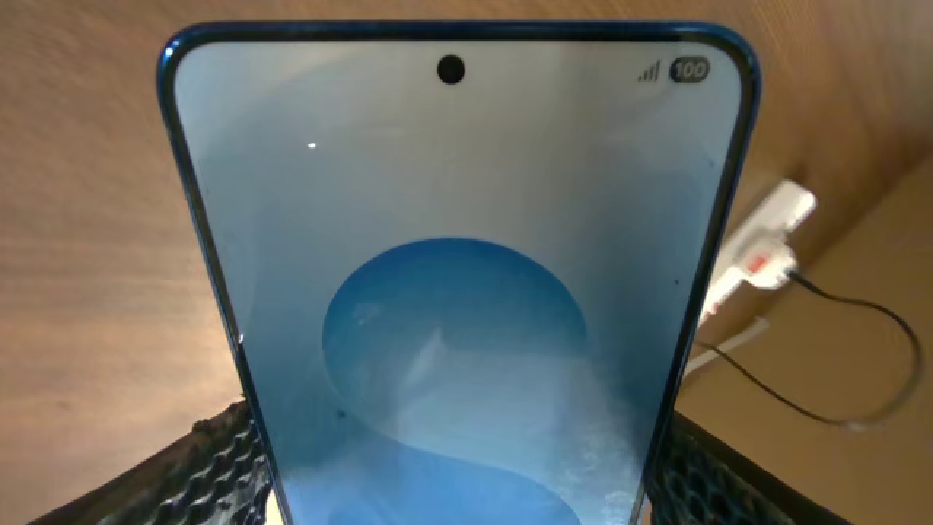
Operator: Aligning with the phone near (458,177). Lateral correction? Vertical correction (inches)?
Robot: 0.0 inches left, then 2.1 inches up.
